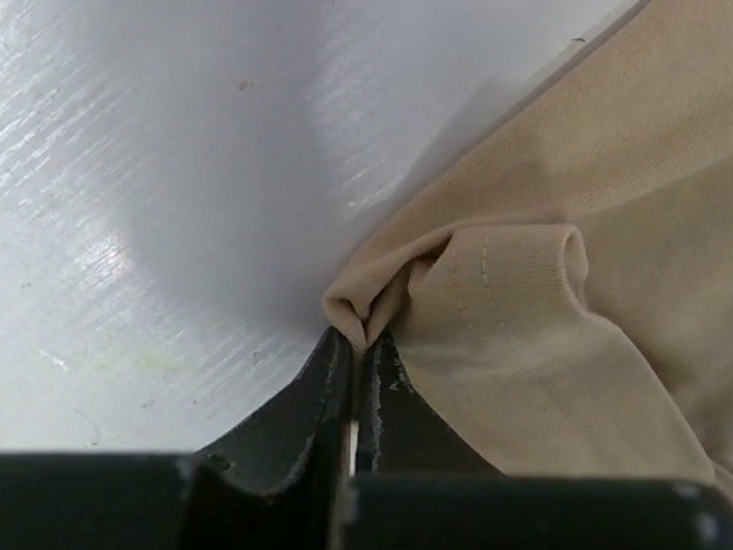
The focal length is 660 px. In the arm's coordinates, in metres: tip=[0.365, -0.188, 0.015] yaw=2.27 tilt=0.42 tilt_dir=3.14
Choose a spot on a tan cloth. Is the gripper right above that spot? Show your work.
Tan cloth: at (666, 279)
Where the gripper would land: (359, 333)
Error right in the image ≈ 0.081 m
Error up in the image ≈ 0.002 m
Image right, in the arm's axes = (cos(yaw), sin(yaw)) = (cos(2.27), sin(2.27)) = (-0.644, 0.765)
Image up, in the arm's axes = (-sin(yaw), cos(yaw)) = (-0.765, -0.644)
Move = error right * image right + error up * image up = 0.081 * (-0.644, 0.765) + 0.002 * (-0.765, -0.644) = (-0.054, 0.061) m
Target = tip + move = (0.365, -0.188) + (-0.054, 0.061) = (0.311, -0.127) m
Distance to move = sqrt((-0.054)^2 + 0.061^2) = 0.081 m
Lined up (within 0.02 m)? 0.081 >= 0.02, so no
